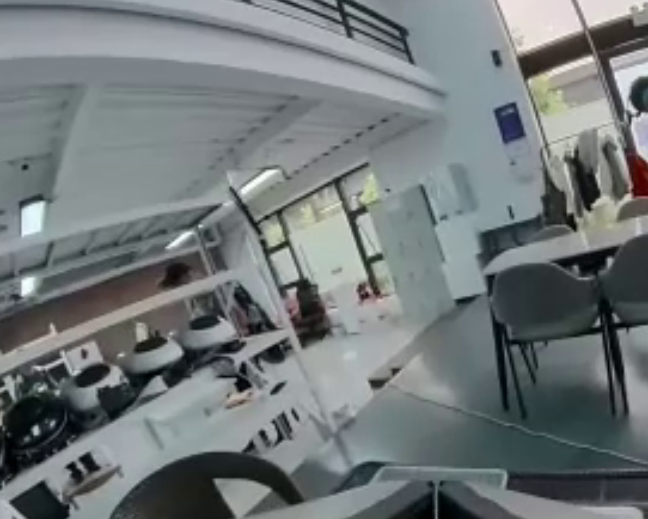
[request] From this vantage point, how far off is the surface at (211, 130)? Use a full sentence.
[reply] The camera's distance to the surface at (211, 130) comes out to 3.73 m.
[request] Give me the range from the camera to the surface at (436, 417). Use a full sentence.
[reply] The image puts the surface at (436, 417) at a depth of 1.85 m.
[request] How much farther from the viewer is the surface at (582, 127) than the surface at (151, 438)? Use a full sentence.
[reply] The depth of the surface at (582, 127) exceeds that of the surface at (151, 438) by 0.86 m.
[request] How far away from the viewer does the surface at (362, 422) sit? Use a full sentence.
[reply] The surface at (362, 422) has a depth from the camera of 2.21 m.
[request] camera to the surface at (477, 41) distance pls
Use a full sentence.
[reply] Seen from the camera, the surface at (477, 41) lies at a depth of 3.97 m.
